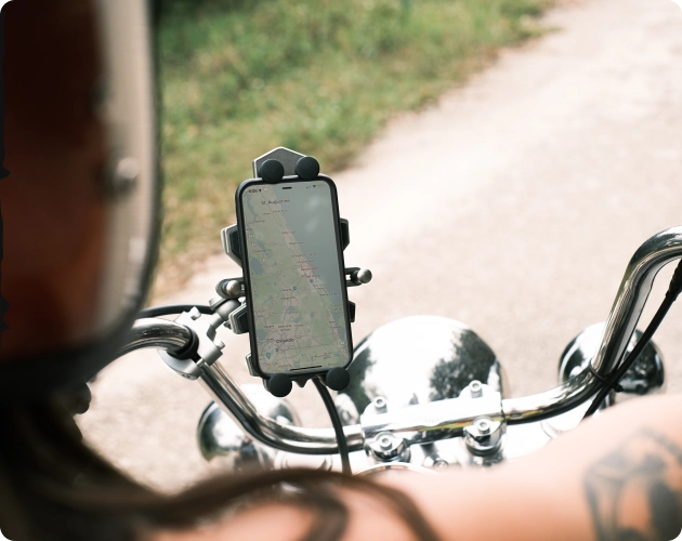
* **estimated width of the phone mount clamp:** 4 inches.
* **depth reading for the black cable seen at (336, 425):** 36 inches.
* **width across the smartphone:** 3 inches.
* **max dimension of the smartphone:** 6 inches.
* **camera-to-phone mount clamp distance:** 34 inches.
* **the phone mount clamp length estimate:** 7 inches.
